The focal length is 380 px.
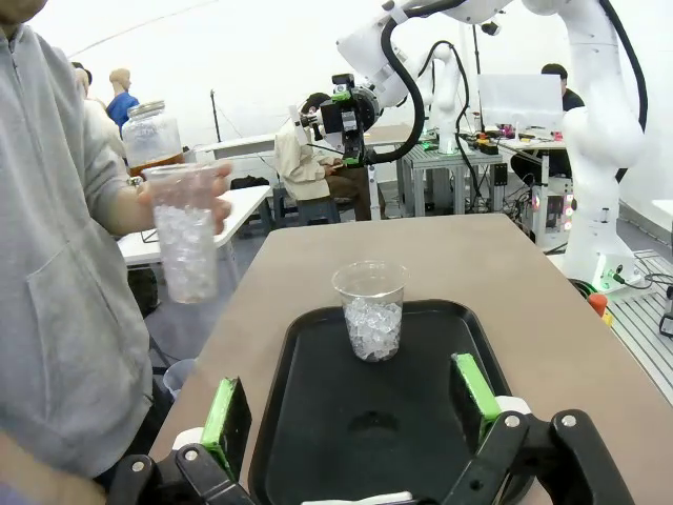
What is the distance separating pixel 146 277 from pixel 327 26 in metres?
2.650

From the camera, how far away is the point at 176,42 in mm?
3112

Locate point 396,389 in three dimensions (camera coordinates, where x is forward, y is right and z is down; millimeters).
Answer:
(415, 67, 149)

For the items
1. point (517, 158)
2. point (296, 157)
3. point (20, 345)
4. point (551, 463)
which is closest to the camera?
point (551, 463)

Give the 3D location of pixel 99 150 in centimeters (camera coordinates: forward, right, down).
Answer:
(46.2, -34.6, -15.7)

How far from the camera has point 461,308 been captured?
526 millimetres

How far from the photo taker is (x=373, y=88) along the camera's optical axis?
0.654 metres

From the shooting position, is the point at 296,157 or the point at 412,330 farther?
the point at 296,157

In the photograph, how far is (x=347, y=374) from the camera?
45.1 centimetres

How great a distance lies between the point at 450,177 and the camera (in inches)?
105.27

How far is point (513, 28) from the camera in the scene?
303.8cm

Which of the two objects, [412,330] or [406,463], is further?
[412,330]

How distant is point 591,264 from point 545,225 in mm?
1919

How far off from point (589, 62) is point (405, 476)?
74.4 centimetres

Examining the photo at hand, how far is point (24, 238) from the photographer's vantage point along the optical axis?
0.982ft

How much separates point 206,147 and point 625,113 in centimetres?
340.8

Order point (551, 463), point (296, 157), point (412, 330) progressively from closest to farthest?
point (551, 463)
point (412, 330)
point (296, 157)

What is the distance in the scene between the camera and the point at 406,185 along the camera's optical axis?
2.648m

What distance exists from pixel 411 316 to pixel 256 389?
244 mm

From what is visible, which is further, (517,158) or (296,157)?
(517,158)

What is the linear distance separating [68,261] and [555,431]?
478 mm

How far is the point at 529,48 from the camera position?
10.192ft

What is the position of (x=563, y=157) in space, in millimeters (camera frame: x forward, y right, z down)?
(2276, 1569, -712)
